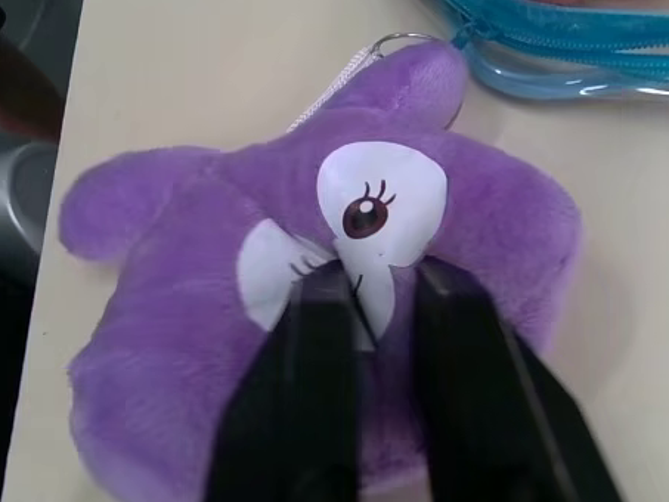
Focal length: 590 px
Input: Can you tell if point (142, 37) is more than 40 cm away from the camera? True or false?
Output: false
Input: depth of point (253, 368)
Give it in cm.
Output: 7.5 cm
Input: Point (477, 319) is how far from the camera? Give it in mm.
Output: 75 mm
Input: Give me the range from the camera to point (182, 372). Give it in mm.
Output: 94 mm
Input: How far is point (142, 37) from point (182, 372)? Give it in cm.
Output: 15.3 cm
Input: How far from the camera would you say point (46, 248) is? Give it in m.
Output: 0.163 m
